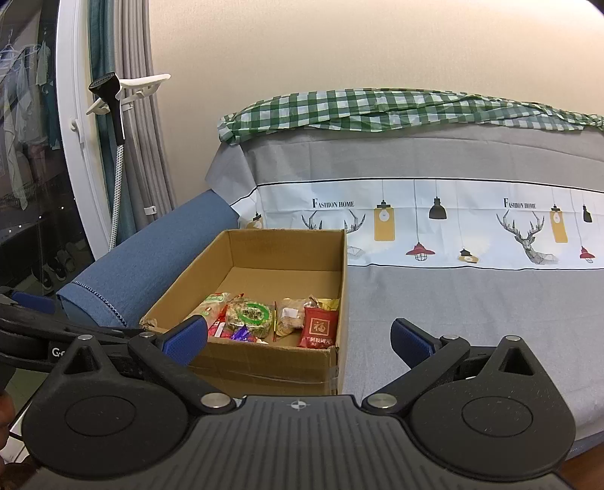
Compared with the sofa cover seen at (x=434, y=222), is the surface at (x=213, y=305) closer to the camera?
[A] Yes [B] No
[A] Yes
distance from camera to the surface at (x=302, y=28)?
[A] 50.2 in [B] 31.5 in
[B] 31.5 in
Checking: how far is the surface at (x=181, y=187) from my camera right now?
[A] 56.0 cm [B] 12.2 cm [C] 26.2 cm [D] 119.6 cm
[D] 119.6 cm
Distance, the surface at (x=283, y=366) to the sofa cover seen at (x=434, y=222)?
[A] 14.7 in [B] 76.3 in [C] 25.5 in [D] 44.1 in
[C] 25.5 in
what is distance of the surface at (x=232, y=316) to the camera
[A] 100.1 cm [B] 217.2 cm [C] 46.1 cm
[C] 46.1 cm
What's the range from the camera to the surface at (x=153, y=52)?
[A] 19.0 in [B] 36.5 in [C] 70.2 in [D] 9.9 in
[B] 36.5 in
